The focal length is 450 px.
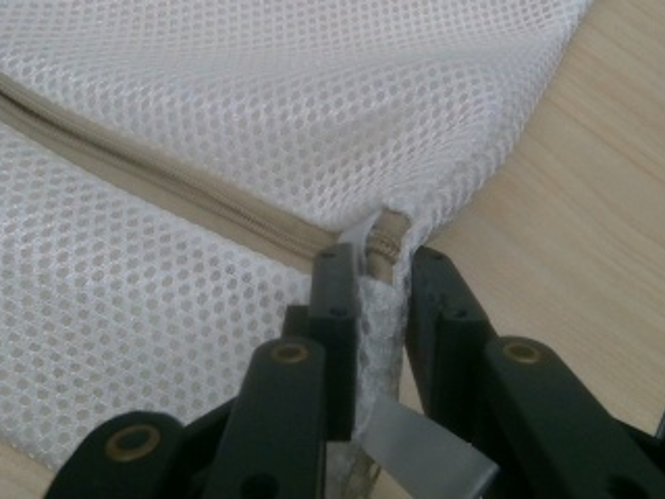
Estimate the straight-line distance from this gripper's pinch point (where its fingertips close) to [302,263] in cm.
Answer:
3.2

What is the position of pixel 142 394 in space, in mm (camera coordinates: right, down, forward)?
(-45, 35, 108)

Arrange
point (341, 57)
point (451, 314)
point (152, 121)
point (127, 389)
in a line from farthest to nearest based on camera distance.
point (341, 57)
point (152, 121)
point (127, 389)
point (451, 314)

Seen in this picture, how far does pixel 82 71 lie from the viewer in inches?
5.37

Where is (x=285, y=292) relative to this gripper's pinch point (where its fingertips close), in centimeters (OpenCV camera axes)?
(-2.2, 0.5, 0.5)

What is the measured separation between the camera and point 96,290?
11.2cm

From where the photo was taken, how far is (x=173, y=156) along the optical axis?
0.441 feet

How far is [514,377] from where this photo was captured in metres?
0.062

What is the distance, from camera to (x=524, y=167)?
0.175 m

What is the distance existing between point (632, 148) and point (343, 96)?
12.9 cm

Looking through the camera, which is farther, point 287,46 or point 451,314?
point 287,46

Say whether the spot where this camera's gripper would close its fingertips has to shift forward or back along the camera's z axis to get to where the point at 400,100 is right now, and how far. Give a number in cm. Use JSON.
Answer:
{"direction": "forward", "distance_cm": 3.1}

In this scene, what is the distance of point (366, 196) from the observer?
131mm

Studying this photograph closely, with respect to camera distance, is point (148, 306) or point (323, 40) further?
point (323, 40)

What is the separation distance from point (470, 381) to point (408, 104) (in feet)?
0.319

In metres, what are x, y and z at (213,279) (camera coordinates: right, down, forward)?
(-0.031, 0.008, 0.118)

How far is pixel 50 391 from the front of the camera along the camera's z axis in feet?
0.344

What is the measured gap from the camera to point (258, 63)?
0.506ft

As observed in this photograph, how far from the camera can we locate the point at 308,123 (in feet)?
0.448

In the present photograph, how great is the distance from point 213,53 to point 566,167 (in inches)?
5.54

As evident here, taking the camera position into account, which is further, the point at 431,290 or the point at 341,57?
the point at 341,57

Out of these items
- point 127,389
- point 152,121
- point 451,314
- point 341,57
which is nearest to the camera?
point 451,314

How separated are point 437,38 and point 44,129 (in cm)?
14.0

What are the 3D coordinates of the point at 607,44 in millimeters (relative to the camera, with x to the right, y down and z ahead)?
(121, -90, 196)

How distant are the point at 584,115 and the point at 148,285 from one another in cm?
17.9

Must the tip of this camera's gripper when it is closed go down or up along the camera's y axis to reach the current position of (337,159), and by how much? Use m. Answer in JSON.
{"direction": "up", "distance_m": 0.034}

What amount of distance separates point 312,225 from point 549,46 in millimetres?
123
